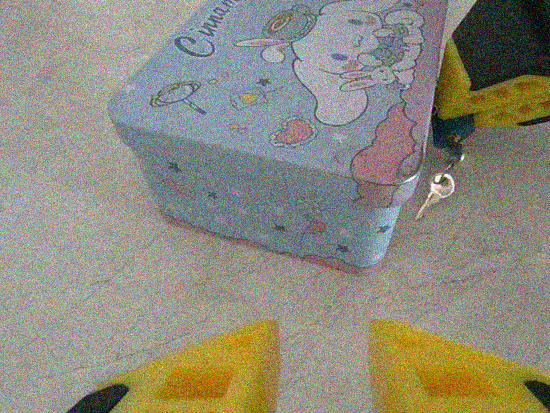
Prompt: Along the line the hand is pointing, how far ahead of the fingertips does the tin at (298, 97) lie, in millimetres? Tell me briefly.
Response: Approx. 101 millimeters.

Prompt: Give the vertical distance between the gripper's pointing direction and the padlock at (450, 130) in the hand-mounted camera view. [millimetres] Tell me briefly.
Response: About 8 millimeters up.

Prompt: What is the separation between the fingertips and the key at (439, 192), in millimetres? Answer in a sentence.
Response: I estimate 160 millimeters.

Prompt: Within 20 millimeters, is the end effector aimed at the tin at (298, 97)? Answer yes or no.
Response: no

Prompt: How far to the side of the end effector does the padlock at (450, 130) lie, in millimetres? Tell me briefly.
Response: 68 millimeters to the right.

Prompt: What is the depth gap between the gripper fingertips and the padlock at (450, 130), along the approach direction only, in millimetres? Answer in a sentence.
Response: I'd say 136 millimeters.

